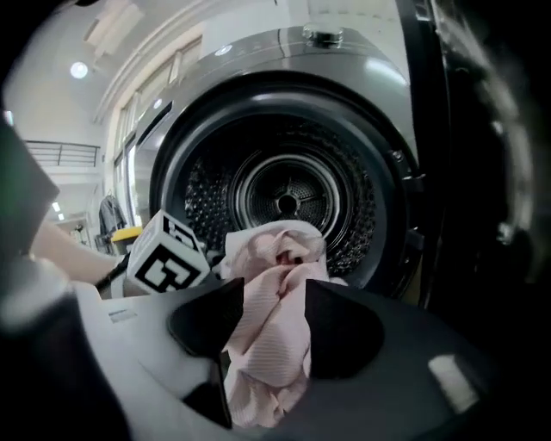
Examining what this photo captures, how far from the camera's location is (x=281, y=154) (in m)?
0.56

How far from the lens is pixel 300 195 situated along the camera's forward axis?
60.6 centimetres

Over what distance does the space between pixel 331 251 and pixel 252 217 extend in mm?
413

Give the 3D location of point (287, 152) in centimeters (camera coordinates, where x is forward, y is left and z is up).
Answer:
(55.3, -6.3, 29.2)

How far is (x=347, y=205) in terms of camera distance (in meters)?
0.53

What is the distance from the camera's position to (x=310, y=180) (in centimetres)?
58.5

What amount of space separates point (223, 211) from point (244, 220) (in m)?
0.12

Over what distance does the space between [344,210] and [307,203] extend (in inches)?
6.74

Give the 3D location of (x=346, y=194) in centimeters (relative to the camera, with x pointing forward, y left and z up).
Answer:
(52.0, -31.9, 9.8)

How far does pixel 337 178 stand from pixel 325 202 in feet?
0.40

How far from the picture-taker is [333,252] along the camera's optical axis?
0.54 metres

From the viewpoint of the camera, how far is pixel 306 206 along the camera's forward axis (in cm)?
60.2

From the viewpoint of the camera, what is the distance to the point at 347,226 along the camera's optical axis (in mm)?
522

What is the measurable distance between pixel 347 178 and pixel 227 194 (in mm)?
538

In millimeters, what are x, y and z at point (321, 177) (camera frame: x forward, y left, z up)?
(564, -222, 182)

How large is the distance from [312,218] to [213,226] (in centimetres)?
44.0

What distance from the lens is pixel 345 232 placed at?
526mm

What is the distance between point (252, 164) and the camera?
0.59 meters
